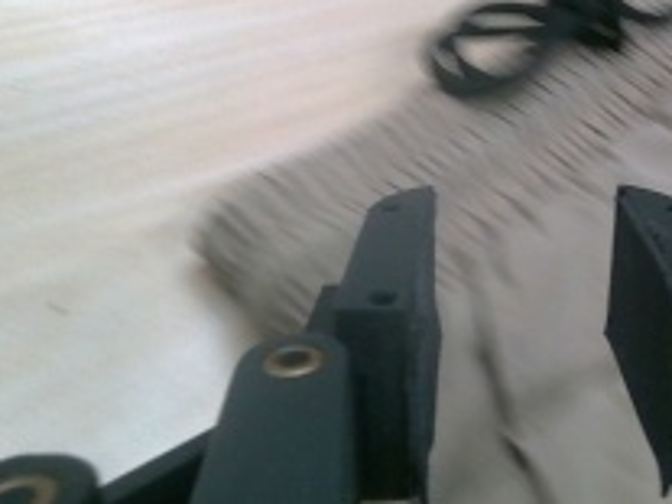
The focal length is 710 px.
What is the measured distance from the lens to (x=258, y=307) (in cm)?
17.1

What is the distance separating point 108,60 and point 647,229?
15.7cm

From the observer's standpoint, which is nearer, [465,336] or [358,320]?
[358,320]

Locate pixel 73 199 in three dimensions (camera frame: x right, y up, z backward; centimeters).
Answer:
(-6.0, 1.2, -17.5)

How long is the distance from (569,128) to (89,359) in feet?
0.507

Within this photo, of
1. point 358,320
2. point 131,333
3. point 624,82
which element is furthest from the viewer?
point 624,82

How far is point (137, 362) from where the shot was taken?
0.526 ft

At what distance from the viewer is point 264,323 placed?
17.0cm

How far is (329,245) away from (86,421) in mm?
64

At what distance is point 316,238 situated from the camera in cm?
18.0

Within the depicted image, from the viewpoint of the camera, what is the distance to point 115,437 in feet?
0.500

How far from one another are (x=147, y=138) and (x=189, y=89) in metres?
0.020

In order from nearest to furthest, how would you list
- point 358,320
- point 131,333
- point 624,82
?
point 358,320
point 131,333
point 624,82

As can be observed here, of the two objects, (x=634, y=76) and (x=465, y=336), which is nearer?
(x=465, y=336)

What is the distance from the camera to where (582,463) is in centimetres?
16.9

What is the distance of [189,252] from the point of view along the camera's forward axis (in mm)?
176

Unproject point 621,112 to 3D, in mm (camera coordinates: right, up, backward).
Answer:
(101, 49, -235)

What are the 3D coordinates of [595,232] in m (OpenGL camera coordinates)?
(0.078, 0.006, -0.202)

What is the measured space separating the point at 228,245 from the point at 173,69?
58 mm

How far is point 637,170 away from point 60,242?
0.560 ft

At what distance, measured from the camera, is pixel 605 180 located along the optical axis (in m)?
0.214

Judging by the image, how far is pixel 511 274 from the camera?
187mm
